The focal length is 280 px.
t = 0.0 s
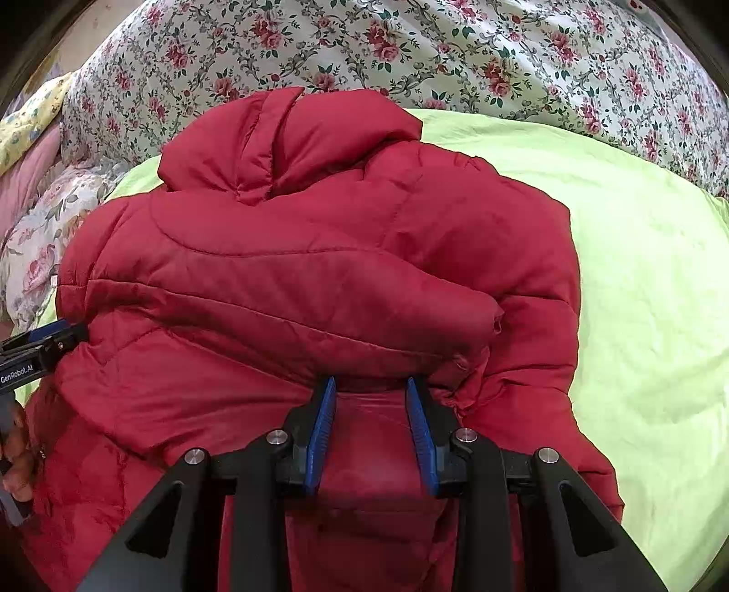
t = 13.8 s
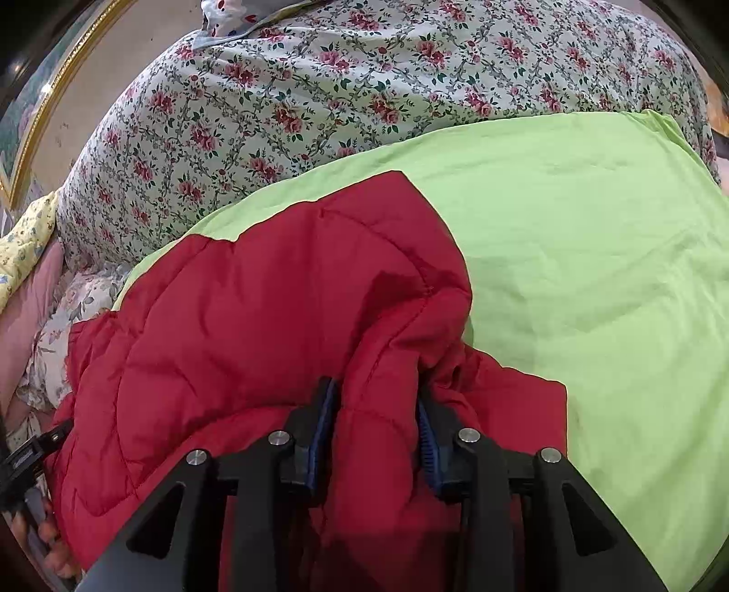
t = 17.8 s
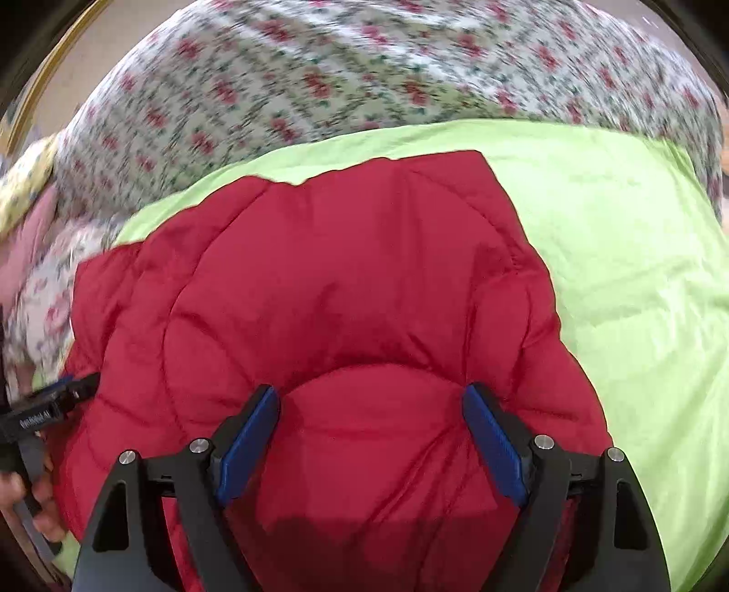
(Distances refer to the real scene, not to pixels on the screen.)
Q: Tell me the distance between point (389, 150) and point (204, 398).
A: 36.9 centimetres
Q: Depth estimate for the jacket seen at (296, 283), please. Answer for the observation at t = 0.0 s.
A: 10.2 centimetres
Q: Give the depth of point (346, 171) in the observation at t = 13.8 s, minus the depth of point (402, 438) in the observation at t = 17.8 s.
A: 26.9 centimetres
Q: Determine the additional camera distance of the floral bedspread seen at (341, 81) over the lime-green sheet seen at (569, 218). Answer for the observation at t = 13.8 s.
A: 9.8 centimetres
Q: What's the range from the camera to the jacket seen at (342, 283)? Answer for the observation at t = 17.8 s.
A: 12.2 centimetres
